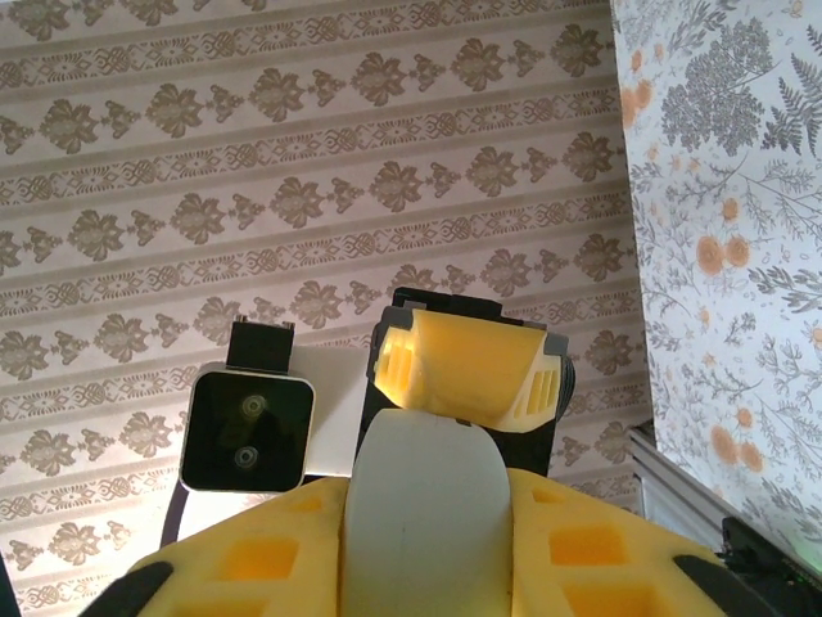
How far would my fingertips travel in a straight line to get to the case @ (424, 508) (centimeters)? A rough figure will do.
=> approx 2 centimeters
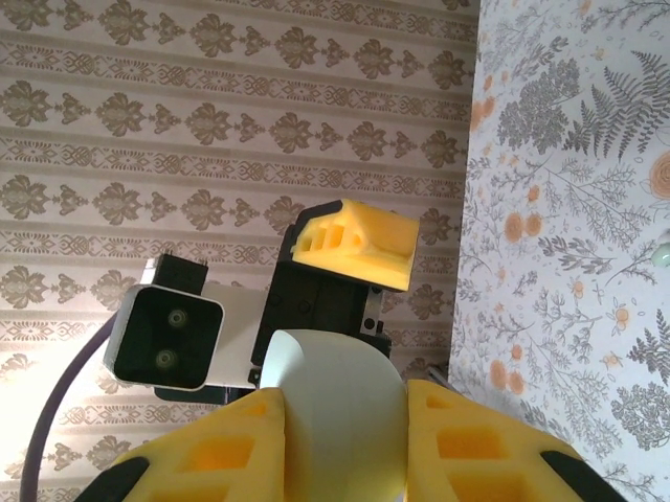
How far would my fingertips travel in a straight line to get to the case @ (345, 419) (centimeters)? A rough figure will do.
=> approx 2 centimeters
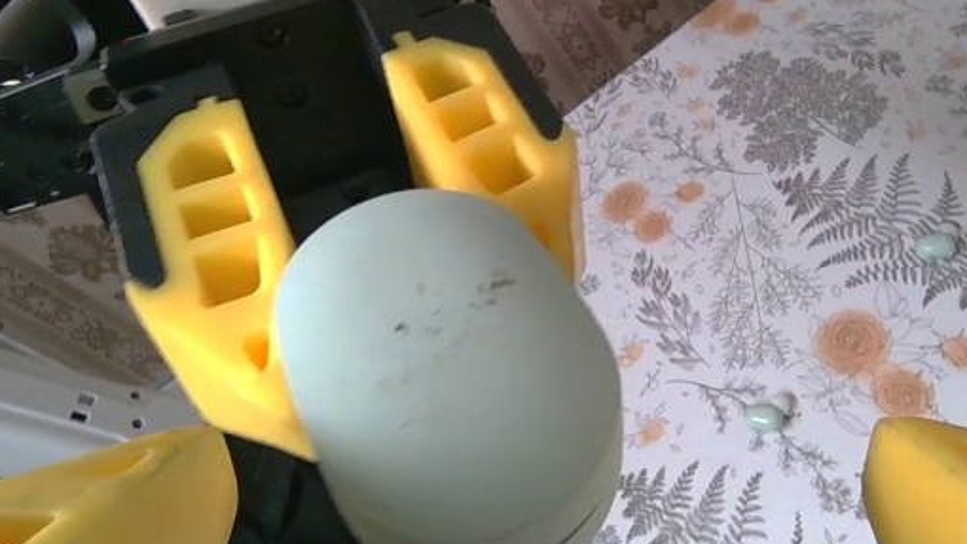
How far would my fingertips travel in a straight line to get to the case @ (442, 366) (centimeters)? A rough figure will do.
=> approx 2 centimeters
